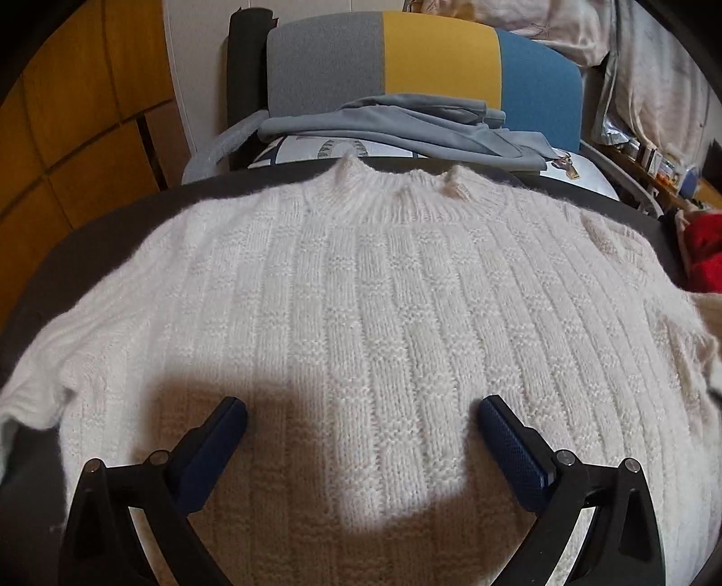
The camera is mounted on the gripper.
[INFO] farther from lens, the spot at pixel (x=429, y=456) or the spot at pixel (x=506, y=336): the spot at pixel (x=506, y=336)
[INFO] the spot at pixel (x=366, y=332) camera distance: 0.131 metres
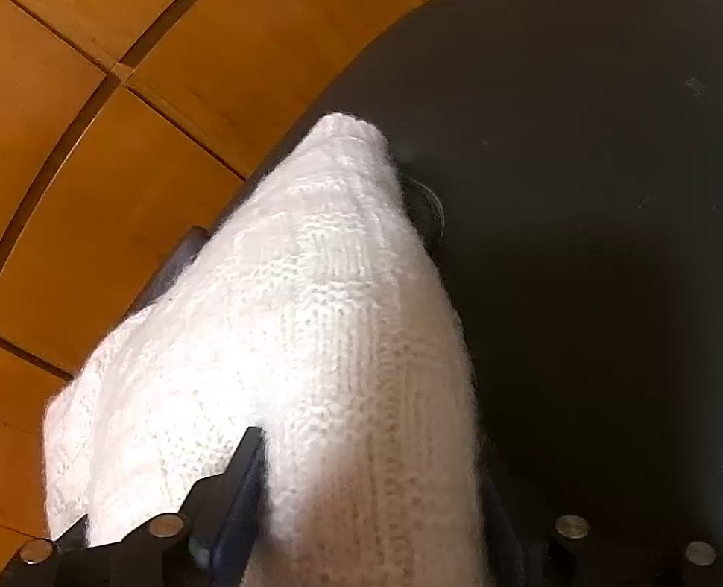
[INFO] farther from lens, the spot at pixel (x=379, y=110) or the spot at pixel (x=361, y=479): the spot at pixel (x=379, y=110)
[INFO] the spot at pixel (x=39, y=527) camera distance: 0.644 metres
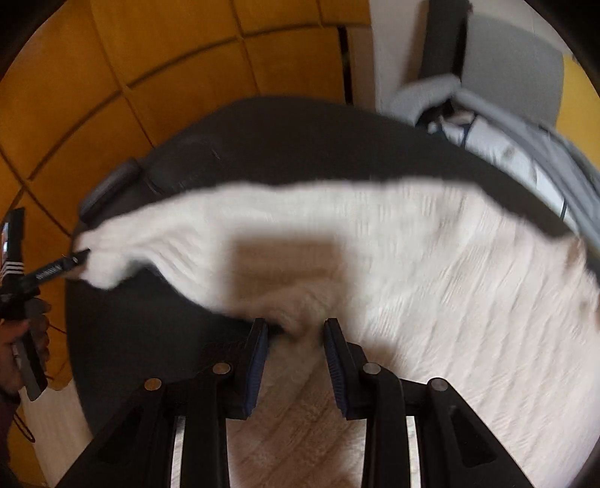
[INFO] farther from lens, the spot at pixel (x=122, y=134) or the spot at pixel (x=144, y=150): the spot at pixel (x=144, y=150)
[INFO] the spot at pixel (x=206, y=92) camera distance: 0.500 metres
